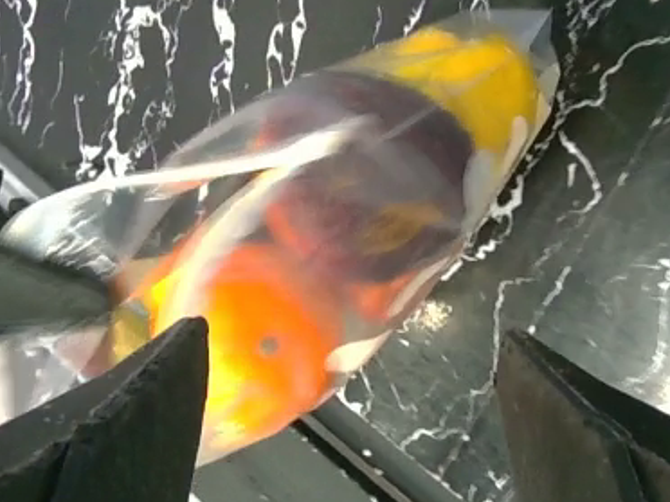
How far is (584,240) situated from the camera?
13.74 inches

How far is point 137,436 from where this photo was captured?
0.345 feet

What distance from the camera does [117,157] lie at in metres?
0.551

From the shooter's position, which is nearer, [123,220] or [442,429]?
[123,220]

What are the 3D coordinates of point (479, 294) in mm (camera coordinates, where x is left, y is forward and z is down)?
(-80, 388, 24)

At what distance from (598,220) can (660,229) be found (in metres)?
0.029

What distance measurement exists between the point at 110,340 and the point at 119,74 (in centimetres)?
36.5

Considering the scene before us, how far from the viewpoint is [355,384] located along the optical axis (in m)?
0.451

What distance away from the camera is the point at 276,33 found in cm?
44.0

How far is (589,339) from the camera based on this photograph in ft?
1.169

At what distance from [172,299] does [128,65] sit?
0.362 meters

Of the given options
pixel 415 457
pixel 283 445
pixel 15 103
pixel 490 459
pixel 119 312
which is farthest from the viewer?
pixel 15 103

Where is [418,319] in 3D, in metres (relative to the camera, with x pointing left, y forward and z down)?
(-0.049, 0.414, 0.040)

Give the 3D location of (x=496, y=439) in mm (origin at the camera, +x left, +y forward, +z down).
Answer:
(-91, 398, 107)

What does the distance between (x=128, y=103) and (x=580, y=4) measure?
0.339 meters

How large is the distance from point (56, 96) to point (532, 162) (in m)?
0.409

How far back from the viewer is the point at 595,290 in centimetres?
35.0

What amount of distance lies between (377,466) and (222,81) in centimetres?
27.4

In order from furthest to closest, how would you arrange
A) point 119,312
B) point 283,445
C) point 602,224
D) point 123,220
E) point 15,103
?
point 15,103 > point 283,445 > point 602,224 > point 119,312 > point 123,220

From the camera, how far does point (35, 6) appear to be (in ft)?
1.911

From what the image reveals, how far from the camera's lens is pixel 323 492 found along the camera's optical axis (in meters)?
0.479

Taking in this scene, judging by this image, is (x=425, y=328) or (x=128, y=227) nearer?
(x=128, y=227)

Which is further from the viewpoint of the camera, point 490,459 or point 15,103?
point 15,103
